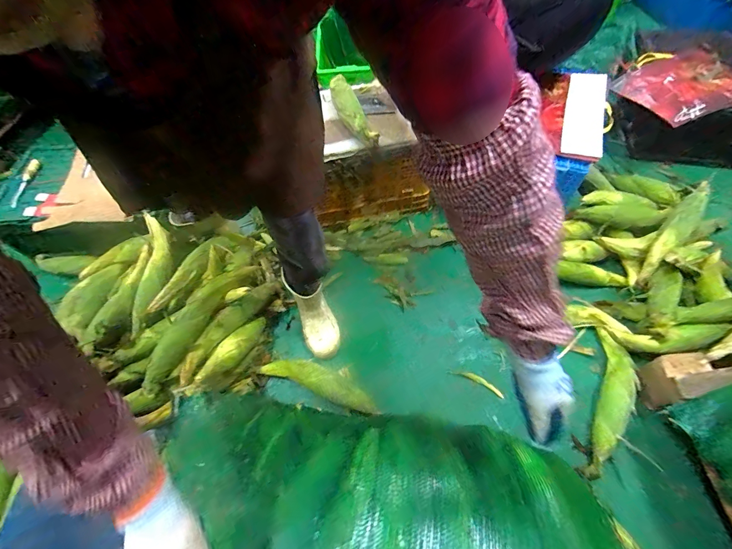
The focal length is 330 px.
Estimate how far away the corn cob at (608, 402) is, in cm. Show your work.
Endpoints: (606, 330), (590, 479)
True span ≈ 40.3 cm
Span in the image = √((606 - 590)² + (479 - 330)²) = 150 px
Depth = focal length × true span / span in the image = 330 × 40.3 / 150 = 88.7 cm
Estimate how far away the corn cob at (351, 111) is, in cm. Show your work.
Endpoints: (332, 78), (373, 147)
True span ≈ 25.0 cm
Span in the image = √((373 - 332)² + (147 - 78)²) = 80 px
Depth = focal length × true span / span in the image = 330 × 25.0 / 80 = 103.1 cm
